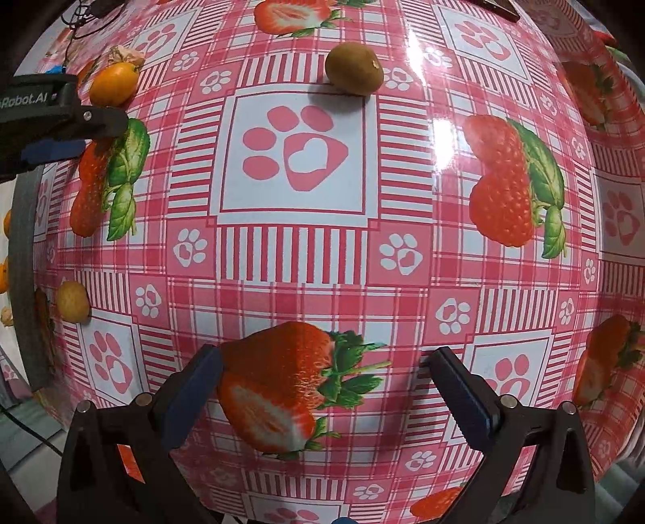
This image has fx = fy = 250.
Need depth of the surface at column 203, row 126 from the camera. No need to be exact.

0.10 metres

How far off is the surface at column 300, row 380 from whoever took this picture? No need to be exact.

0.11 metres

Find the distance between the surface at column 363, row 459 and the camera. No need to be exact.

0.11 metres

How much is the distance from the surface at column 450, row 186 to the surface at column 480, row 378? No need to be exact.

0.08 metres

